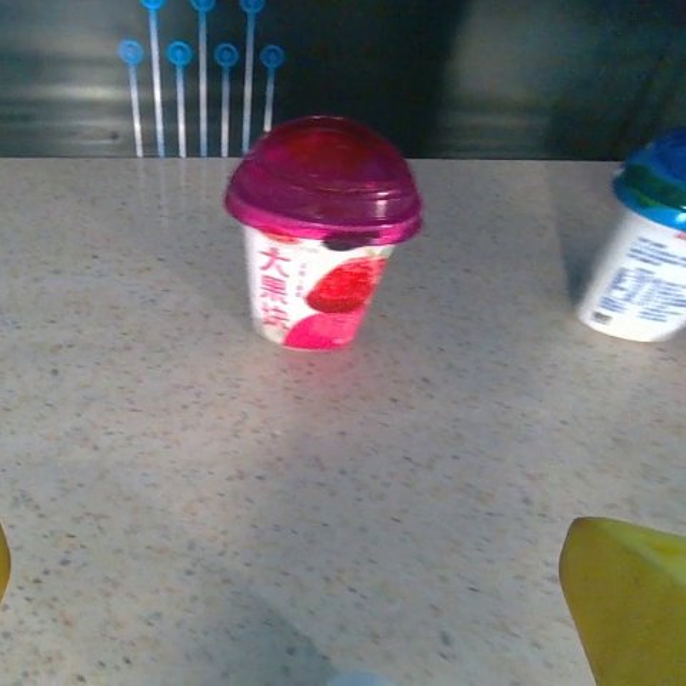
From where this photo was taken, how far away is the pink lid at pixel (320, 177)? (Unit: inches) 10.4 inches
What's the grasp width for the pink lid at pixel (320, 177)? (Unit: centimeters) 8.7 centimeters
